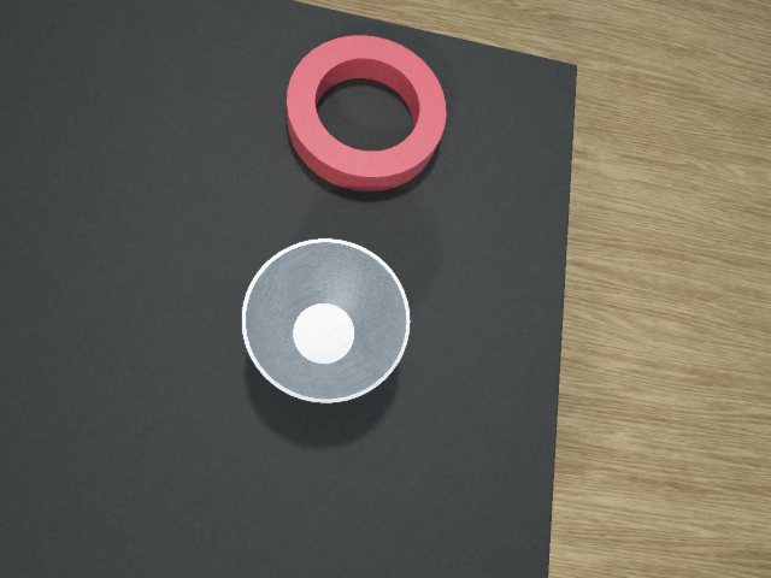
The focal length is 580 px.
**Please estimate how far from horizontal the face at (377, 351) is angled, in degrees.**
59 deg

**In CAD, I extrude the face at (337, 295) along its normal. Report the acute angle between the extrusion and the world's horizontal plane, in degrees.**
38 deg

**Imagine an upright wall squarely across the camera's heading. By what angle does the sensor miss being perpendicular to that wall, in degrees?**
17 deg

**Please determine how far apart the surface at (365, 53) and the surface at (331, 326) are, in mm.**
205 millimetres

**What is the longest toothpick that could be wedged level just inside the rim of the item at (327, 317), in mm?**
95 millimetres

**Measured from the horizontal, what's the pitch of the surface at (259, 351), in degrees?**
68 deg

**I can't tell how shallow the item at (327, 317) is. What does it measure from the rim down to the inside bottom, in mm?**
48 millimetres

